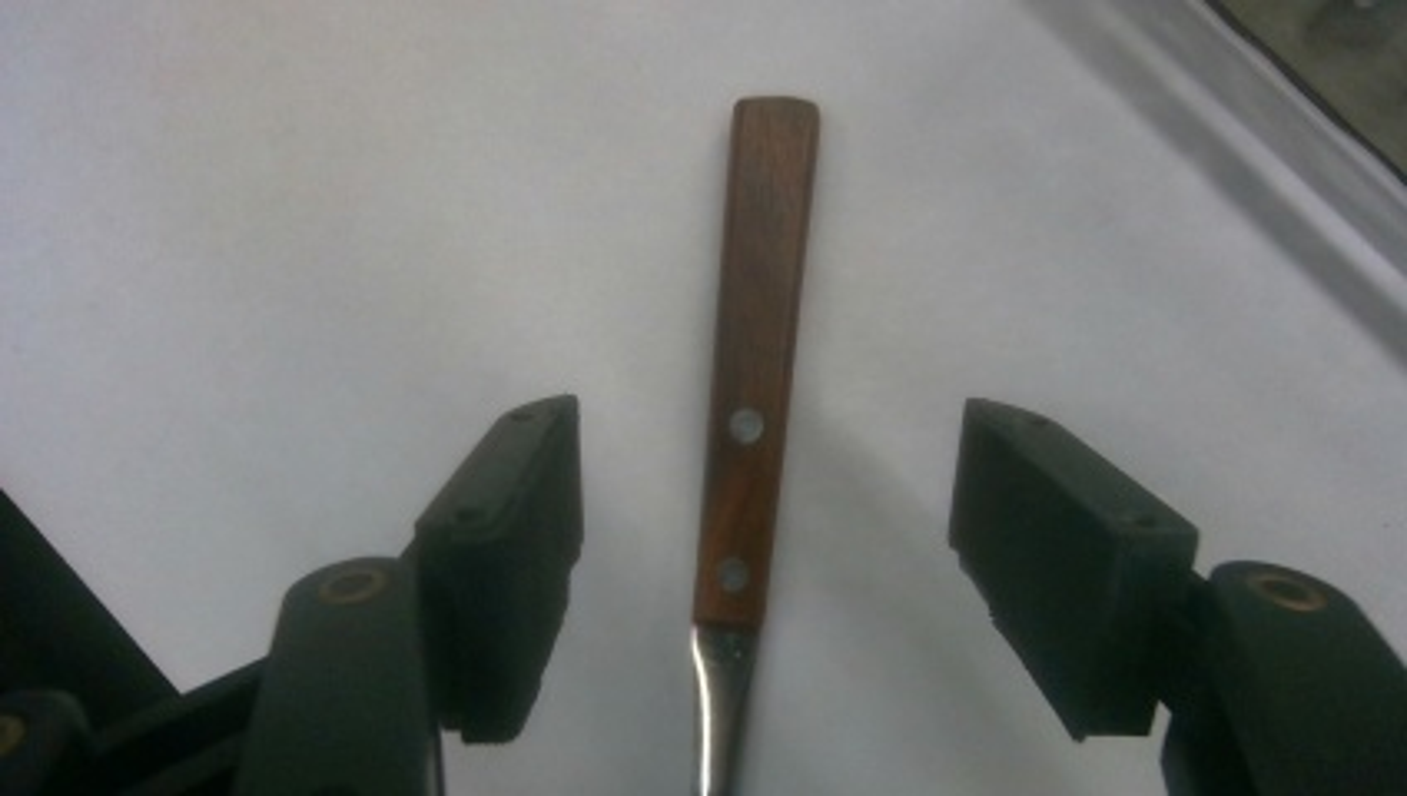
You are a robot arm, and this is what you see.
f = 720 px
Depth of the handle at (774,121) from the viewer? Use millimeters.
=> Approximately 133 mm
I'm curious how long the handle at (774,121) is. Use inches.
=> Approximately 4 in
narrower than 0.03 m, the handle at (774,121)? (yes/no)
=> Yes
